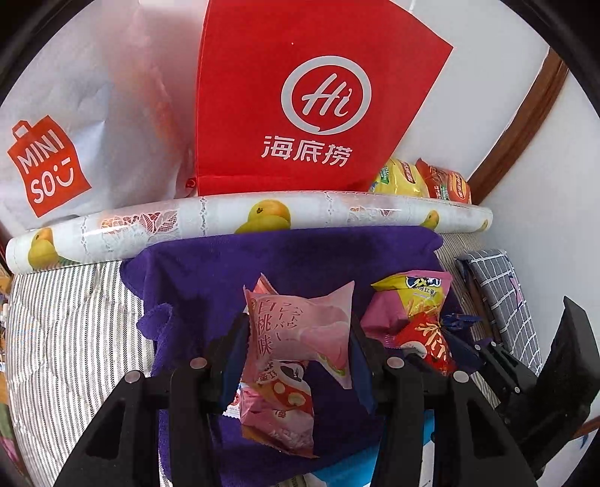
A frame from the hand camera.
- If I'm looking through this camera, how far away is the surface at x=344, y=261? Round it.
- The surface at x=344, y=261 is at a depth of 26 cm.
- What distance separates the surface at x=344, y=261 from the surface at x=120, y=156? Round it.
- The Euclidean distance from the surface at x=344, y=261 to the surface at x=120, y=156 measures 25 cm.
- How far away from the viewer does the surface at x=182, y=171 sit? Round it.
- The camera's distance to the surface at x=182, y=171 comes out to 23 cm.
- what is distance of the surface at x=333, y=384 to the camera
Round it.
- The surface at x=333, y=384 lies at roughly 18 cm from the camera.
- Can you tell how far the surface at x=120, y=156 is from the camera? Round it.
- Measured from the camera, the surface at x=120, y=156 is 14 cm away.
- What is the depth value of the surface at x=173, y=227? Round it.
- The camera's distance to the surface at x=173, y=227 comes out to 18 cm.
